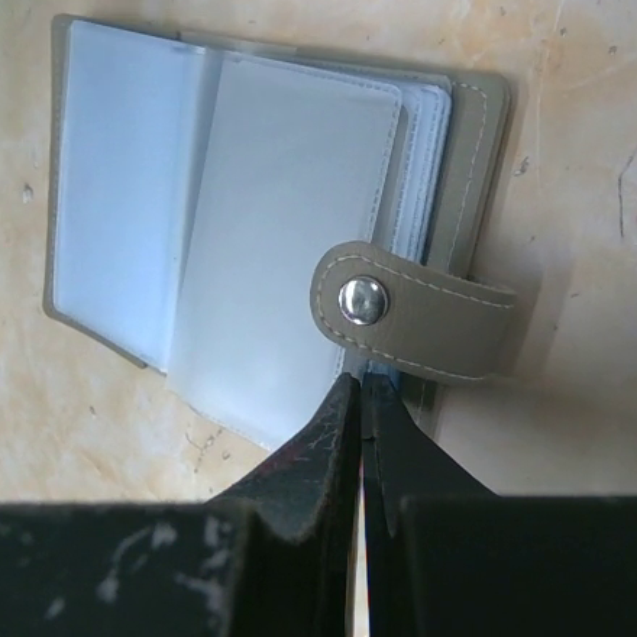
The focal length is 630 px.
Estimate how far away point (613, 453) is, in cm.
12.8
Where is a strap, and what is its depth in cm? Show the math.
Pixel: (435, 333)
Edges: (313, 282), (499, 345)
Size in pixels = √((499 - 313)² + (345 - 282)²) = 196 px
True size ≈ 4.0 cm
Distance = focal length × true size / size in pixels = 630 × 4.0 / 196 = 12.9 cm
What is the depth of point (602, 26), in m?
0.12
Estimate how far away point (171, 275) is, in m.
0.19
